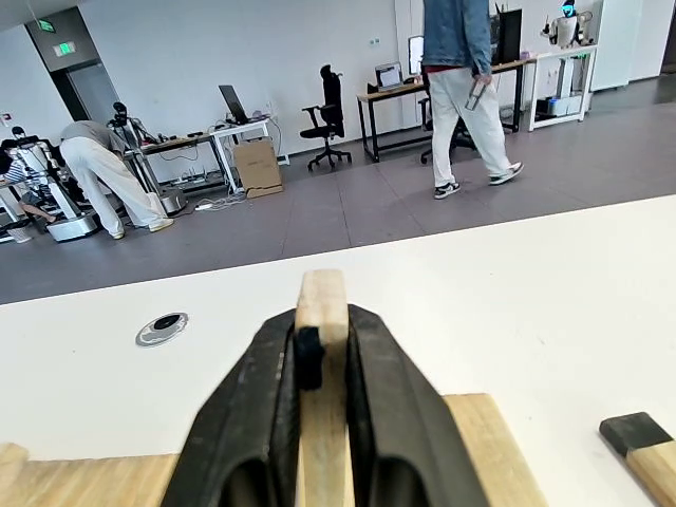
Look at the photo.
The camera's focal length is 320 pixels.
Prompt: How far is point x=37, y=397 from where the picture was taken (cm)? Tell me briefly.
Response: The depth is 29.9 centimeters.

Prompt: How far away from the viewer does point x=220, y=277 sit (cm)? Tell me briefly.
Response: Maybe 41.3 centimeters.

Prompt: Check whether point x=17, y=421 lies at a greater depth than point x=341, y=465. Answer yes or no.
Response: Yes

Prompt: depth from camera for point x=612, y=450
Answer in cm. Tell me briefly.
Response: About 16.8 centimeters.

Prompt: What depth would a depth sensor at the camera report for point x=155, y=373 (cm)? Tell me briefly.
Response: About 29.2 centimeters from the camera.

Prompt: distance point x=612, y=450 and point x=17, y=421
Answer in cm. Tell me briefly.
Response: About 44.1 centimeters apart.

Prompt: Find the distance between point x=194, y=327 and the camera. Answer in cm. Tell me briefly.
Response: It's 33.4 centimeters away.

